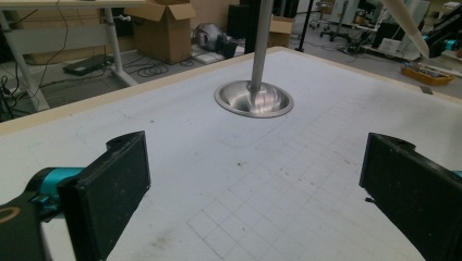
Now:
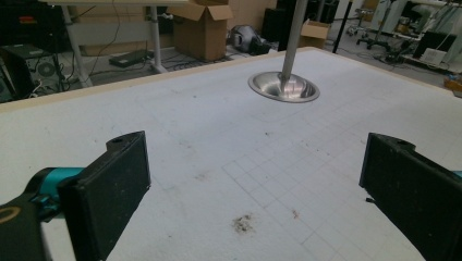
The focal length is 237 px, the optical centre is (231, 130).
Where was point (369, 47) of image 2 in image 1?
[332, 39]
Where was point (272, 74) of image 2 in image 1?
[241, 84]
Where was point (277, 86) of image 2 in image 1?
[247, 99]
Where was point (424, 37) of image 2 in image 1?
[380, 28]
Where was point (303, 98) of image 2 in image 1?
[276, 111]
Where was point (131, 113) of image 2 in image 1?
[69, 154]
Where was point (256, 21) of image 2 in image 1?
[221, 18]
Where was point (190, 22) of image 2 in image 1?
[150, 23]
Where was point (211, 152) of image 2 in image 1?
[174, 201]
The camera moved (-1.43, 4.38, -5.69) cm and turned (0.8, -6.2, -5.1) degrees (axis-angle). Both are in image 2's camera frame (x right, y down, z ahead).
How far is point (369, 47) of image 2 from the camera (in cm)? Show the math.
In image 1: (332, 39)
Lens distortion: small
Corrected for the turn = (332, 39) rotated by (-0.8, 6.2, 5.1) degrees = (371, 49)
Shift in x = 371 - 369 = 2 px, too small to triangulate
Depth ≈ 338.0 cm
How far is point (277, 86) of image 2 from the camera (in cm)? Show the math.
In image 1: (247, 99)
Lens distortion: small
Corrected for the turn = (247, 99) rotated by (-0.8, 6.2, 5.1) degrees = (276, 105)
Shift in y = 105 - 86 = 19 px
Pixels from centre = 105 - 130 = -25 px
Depth = (focal length * move down - pixels from centre * move ahead) / shift = (237 * 4.38 - (-25) * (-5.69)) / 19 = (1038.06 - 142.25) / 19 = 895.81 / 19 = 47.1 cm
